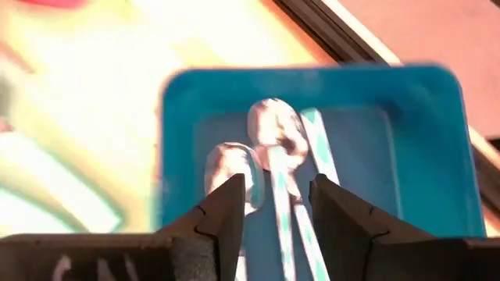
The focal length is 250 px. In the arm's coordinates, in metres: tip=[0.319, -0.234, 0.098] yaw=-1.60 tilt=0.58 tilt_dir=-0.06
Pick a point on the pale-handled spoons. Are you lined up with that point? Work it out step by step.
Pale-handled spoons: pixel (275, 163)
Where the gripper would land: (263, 192)
Error right in the picture ~ 0.010 m
Error up in the picture ~ 0.023 m
Picture right, in the arm's axes = (cos(yaw), sin(yaw)) = (cos(-1.60), sin(-1.60)) = (-0.029, -1.000)
Picture up, in the arm's axes = (-sin(yaw), cos(yaw)) = (1.000, -0.029)
Move = error right * picture right + error up * picture up = 0.010 * (-0.029, -1.000) + 0.023 * (1.000, -0.029) = (0.023, -0.011) m
Goal = tip + move = (0.319, -0.234) + (0.023, -0.011) = (0.342, -0.245) m
Length of the move = sqrt(0.023**2 + (-0.011)**2) = 0.025 m
Lined up (within 0.02 m)? 0.025 >= 0.02, so no
